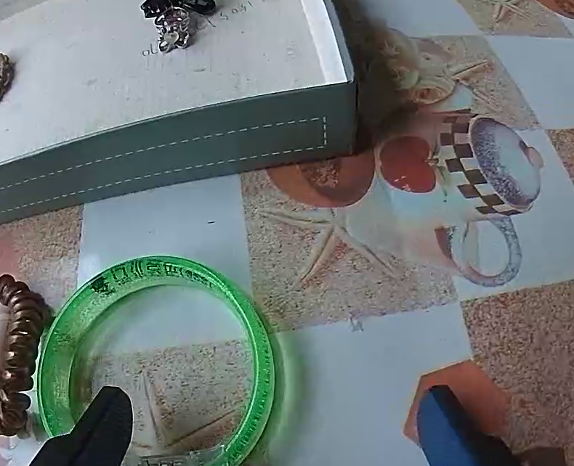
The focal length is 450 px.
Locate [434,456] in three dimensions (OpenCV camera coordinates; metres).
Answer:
(0.037, 0.055, 0.097)

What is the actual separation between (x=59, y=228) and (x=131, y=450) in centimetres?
9.2

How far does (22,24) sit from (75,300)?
24.2cm

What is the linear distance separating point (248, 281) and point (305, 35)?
0.414ft

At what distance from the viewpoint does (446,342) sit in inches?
4.93

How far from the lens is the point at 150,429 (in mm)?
121

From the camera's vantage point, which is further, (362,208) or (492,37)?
(492,37)

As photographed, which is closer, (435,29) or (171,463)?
(171,463)

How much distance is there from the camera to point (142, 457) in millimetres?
111

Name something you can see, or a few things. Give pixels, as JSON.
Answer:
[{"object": "translucent green bangle", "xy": [169, 363]}]

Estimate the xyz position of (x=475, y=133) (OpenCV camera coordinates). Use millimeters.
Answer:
(74, -40, 163)

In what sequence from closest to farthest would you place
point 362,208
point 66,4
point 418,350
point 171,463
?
point 171,463 → point 418,350 → point 362,208 → point 66,4

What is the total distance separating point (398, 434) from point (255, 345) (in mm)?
48

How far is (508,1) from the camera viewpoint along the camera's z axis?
0.21 meters

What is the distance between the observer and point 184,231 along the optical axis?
0.505ft

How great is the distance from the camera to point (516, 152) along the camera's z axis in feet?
0.52

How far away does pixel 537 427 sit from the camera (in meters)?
0.11

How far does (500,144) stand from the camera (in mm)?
160
